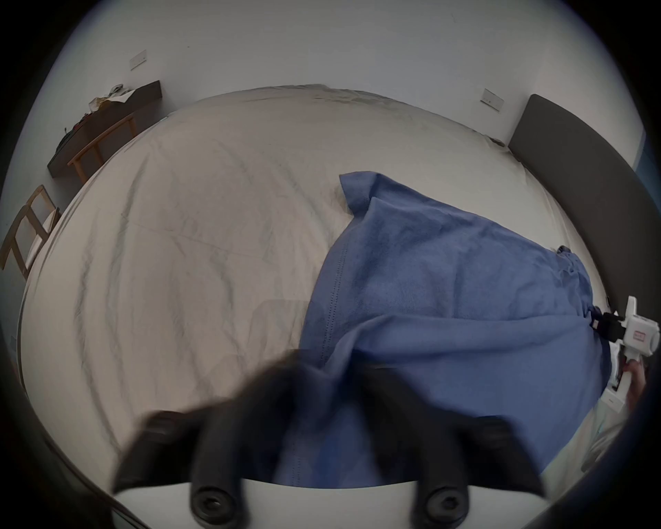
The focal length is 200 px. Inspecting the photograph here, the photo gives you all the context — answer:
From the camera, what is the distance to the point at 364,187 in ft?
0.679

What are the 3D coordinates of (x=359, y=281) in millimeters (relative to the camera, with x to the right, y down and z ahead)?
(24, 13, 161)

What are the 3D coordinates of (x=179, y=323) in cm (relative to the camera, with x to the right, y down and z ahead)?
(-11.8, 4.5, 11.9)

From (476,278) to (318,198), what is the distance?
0.198m

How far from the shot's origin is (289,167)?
23.9 cm

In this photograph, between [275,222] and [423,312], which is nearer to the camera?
[423,312]

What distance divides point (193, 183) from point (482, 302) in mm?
381

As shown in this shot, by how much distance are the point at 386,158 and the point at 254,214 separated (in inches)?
9.26

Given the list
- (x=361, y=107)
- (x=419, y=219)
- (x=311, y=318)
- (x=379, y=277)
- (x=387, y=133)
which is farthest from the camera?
(x=361, y=107)

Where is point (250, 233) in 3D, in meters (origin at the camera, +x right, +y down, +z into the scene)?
(-0.075, -0.030, 0.172)

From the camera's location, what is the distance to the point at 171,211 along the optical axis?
0.591ft

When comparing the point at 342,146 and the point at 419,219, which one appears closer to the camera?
the point at 419,219

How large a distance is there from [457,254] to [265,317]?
0.202 metres

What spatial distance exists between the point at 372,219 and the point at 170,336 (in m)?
0.205

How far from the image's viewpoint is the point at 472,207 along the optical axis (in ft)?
0.804

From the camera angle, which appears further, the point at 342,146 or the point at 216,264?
the point at 342,146

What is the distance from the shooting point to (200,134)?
1.054ft

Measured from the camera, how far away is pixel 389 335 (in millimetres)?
140

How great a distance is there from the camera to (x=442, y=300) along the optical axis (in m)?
0.159

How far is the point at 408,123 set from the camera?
0.477 meters

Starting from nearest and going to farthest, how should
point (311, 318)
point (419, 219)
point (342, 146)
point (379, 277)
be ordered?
point (311, 318) → point (379, 277) → point (419, 219) → point (342, 146)

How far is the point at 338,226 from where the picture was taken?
186 millimetres

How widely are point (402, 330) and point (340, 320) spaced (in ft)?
0.164
